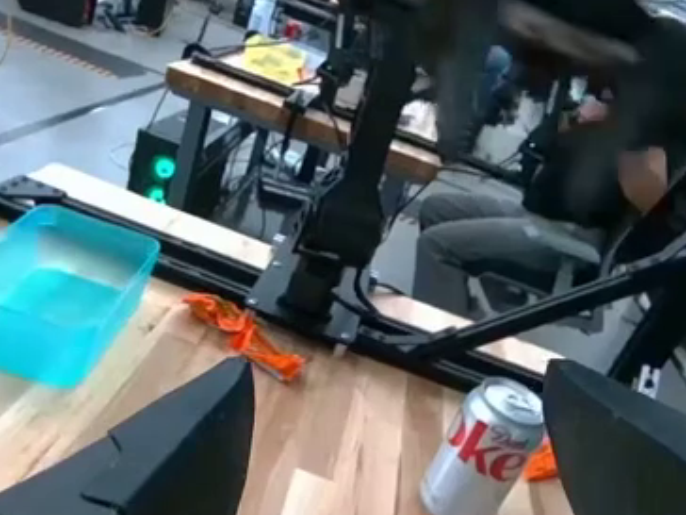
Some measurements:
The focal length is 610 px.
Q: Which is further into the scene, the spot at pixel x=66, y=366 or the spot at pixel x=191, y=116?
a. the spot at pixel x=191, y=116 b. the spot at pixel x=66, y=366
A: a. the spot at pixel x=191, y=116
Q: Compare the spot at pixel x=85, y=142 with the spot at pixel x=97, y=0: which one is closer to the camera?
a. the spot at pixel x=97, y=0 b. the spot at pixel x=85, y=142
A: b. the spot at pixel x=85, y=142
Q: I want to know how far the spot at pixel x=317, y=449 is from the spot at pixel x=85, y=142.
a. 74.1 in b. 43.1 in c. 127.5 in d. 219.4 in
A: c. 127.5 in
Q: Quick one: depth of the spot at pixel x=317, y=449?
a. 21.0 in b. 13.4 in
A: a. 21.0 in
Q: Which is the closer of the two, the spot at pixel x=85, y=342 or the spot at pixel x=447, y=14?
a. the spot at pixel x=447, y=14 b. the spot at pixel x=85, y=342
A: a. the spot at pixel x=447, y=14
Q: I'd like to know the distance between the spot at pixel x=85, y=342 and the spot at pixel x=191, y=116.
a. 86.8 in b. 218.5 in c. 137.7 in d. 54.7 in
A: d. 54.7 in
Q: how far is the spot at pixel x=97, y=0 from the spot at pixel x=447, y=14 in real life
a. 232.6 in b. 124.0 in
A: a. 232.6 in
